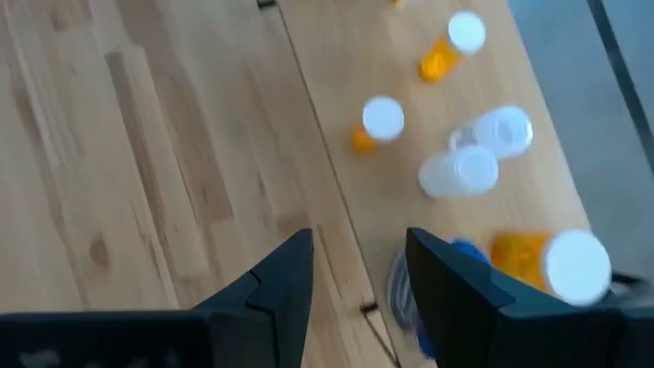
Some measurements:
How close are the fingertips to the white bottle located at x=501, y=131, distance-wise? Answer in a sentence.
It measures 16.6 cm.

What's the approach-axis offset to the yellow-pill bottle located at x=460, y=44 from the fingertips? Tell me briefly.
Roughly 14.0 cm.

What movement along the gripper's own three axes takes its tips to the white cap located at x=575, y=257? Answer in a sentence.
Shift 14.0 cm to the right, 5.9 cm down and 8.1 cm forward.

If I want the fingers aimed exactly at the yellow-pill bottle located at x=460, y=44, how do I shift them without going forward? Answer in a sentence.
Go 7.2 cm to the right and 6.5 cm up.

